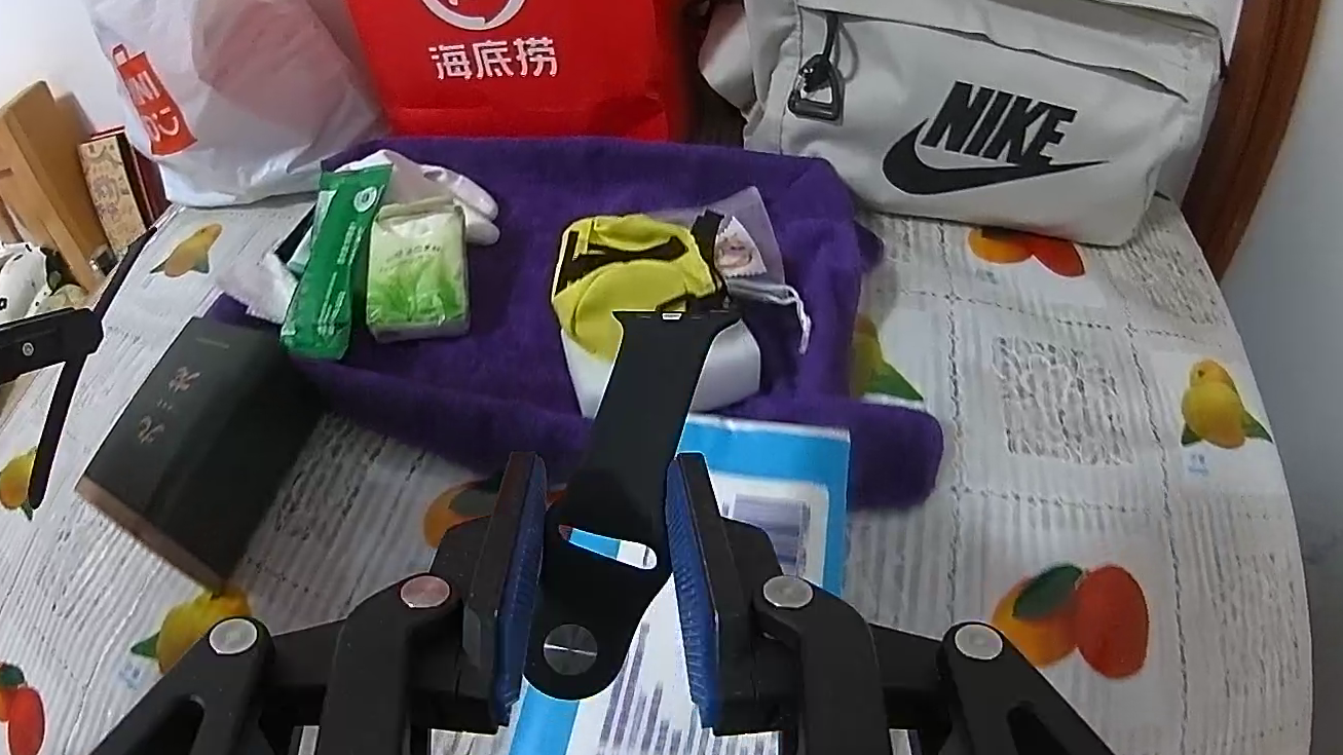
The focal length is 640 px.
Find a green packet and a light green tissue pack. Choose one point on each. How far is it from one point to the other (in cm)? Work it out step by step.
Green packet: pixel (315, 328), depth ≈ 31.8 cm
Light green tissue pack: pixel (418, 249), depth ≈ 33.5 cm
Difference across the image ≈ 7.0 cm
Depth difference = 33.5 − 31.8 = 1.7 cm
Total distance = √(difference across the image² + depth difference²) = √(7.0² + 1.7²) = 7.2 cm
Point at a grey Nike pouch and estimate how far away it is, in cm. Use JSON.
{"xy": [972, 77], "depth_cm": 29.1}
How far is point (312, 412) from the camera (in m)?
0.303
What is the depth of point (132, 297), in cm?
42.6
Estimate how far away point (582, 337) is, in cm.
26.2
